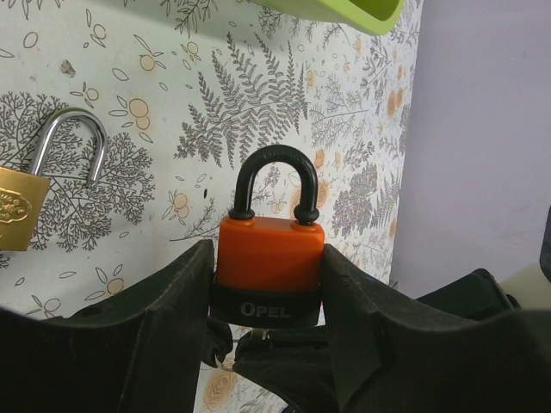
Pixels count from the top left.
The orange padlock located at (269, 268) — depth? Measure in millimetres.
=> About 130 millimetres
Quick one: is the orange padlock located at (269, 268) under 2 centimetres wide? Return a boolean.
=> False
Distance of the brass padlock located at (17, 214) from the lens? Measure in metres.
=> About 0.129 metres
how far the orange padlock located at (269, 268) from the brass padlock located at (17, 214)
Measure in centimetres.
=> About 10.0 centimetres
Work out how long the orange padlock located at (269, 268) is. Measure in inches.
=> About 2.8 inches
